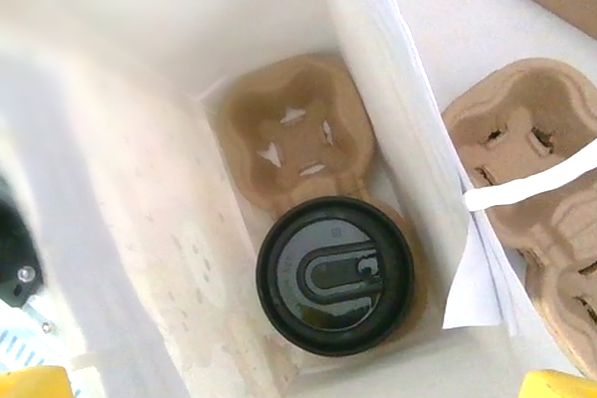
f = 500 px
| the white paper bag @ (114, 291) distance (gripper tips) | 10.3 centimetres. |
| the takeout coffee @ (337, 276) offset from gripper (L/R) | Right: 2.4 centimetres. |
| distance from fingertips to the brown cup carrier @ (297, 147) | 30.6 centimetres. |
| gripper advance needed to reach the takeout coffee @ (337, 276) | 15.6 centimetres. |
